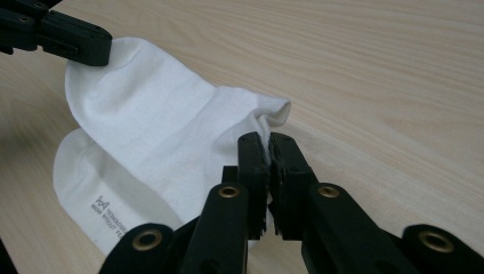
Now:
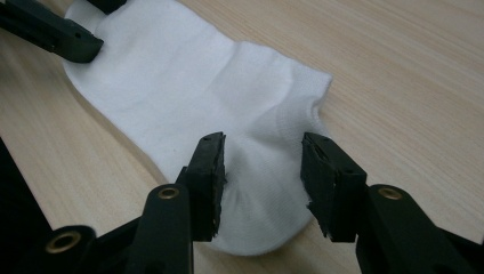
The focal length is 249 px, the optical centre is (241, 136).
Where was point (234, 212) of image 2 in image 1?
out of view
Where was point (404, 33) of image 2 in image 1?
[303, 122]
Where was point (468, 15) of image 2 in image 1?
[351, 97]
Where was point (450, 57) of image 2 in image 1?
[338, 138]
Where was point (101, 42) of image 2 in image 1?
moved
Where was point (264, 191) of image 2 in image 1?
out of view
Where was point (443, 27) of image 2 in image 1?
[333, 112]
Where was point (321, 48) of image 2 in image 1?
hidden
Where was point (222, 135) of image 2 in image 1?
on the gripper
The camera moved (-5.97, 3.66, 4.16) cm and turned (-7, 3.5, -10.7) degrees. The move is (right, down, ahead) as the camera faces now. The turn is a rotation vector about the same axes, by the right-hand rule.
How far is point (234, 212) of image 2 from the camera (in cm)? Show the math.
Same point in image 1: out of view, so can't triangulate
Depth by eye ≈ 9.1 cm
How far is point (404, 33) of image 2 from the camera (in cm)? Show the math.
Same point in image 1: (303, 122)
Lens distortion: small
Corrected for the turn = (303, 122) rotated by (7, -3.5, 10.7) degrees = (292, 102)
Shift in x = 292 − 404 = -112 px
Pixels from centre = 292 − 241 = 51 px
Depth = (focal length × move right − pixels from centre × move ahead) ÷ shift = (249 × (-5.97) − 51 × 4.16) ÷ (-112) = (-1486.53 − 212.16) ÷ (-112) = -1698.69 ÷ (-112) = 15.2 cm
